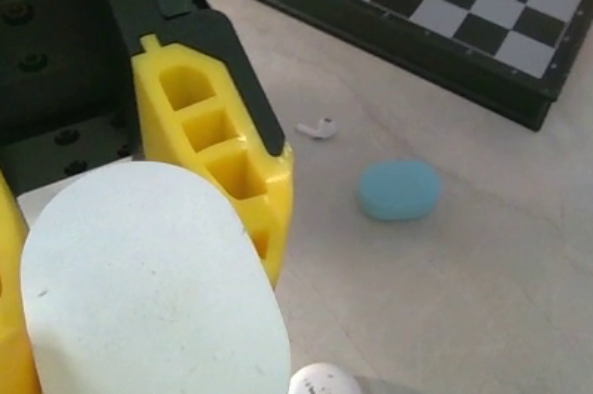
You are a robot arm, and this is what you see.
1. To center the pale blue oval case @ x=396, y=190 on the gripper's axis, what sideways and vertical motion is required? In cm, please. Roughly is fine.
5 centimetres right; 15 centimetres down
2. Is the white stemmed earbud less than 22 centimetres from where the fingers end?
no
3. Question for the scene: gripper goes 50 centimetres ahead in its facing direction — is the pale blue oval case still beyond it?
no
